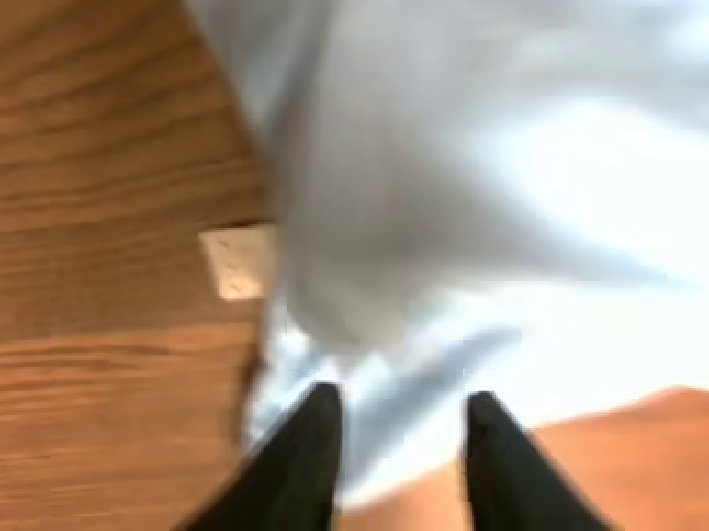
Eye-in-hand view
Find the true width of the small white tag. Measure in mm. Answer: 21mm
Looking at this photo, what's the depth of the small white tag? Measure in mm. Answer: 178mm
